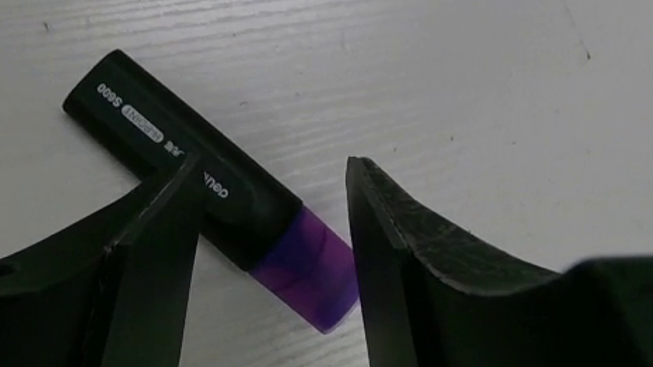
From fingertips to the dark purple-ended marker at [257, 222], what's the distance? Approximately 2.1 centimetres.
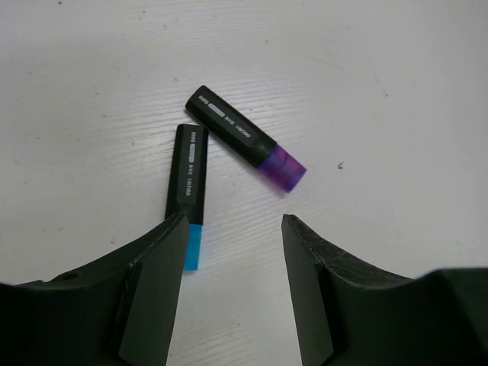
From fingertips to the cyan-ended marker at [188, 164], what's the distance? Approximately 8.0 centimetres.
